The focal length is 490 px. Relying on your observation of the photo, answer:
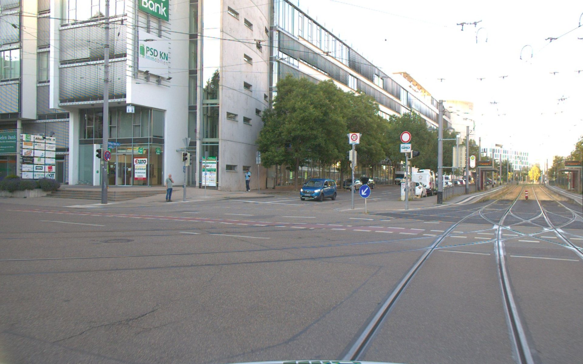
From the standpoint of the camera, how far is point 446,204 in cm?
3321

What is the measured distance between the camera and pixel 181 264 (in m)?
9.24

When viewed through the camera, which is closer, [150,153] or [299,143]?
[150,153]

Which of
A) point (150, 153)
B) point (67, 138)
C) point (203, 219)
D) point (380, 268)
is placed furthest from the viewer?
point (67, 138)

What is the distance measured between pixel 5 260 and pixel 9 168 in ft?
151

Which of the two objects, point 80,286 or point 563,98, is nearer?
point 80,286

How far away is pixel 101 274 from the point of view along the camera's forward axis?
8.22 metres

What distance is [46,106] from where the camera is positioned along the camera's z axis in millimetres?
47049

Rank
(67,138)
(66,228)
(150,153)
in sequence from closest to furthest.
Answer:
(66,228) < (150,153) < (67,138)

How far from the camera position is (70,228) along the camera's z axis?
15677 millimetres

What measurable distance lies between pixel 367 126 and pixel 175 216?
39.5 m

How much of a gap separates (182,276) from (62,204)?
2608 centimetres

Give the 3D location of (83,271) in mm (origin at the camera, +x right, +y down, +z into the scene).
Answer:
(-3677, 1524, 8478)

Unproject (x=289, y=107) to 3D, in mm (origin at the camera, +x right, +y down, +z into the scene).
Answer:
(-578, -6083, 43583)

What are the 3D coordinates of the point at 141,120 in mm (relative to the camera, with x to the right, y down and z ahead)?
(-13228, -4782, 41997)

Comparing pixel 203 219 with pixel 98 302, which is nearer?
pixel 98 302

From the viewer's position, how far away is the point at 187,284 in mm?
7451

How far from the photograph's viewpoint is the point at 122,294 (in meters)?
6.74

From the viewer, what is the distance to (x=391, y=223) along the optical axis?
19207mm

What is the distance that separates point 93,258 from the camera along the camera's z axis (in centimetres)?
991

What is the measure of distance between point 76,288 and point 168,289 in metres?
1.36

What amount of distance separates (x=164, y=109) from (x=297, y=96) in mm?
11696

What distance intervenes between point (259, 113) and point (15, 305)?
44.9 m
